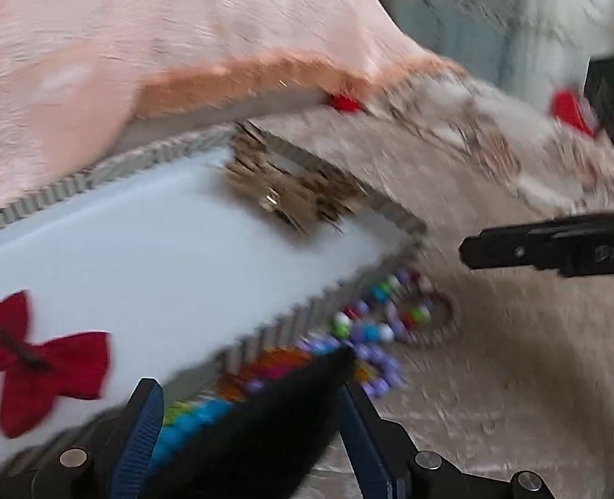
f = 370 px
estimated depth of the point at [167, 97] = 38.6 centimeters
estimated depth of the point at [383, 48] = 65.0 centimeters
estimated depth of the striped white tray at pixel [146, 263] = 24.1 centimeters
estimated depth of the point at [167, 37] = 35.2 centimeters
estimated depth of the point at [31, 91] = 27.9 centimeters
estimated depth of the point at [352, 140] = 46.5 centimeters
